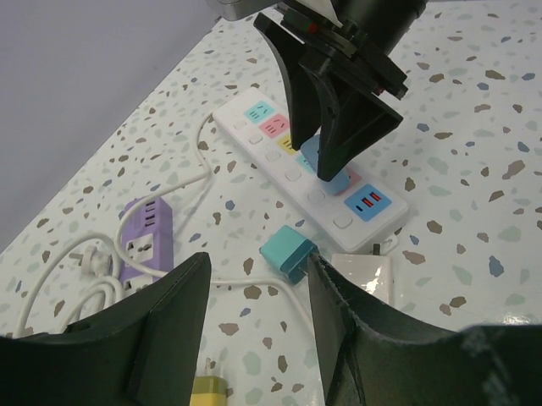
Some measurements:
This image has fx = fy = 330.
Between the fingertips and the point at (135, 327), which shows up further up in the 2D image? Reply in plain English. The fingertips are further up in the 2D image.
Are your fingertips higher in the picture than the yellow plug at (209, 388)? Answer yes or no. Yes.
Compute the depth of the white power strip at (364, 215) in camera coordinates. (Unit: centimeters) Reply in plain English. Maybe 31.5 centimeters.
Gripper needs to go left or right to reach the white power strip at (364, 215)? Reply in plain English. I'd say right.
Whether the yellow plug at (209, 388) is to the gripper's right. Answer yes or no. No
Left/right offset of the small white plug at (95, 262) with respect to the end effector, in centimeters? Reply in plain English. Just about 20.0 centimeters to the left.
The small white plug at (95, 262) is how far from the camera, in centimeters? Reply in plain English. It's roughly 37.8 centimeters from the lens.
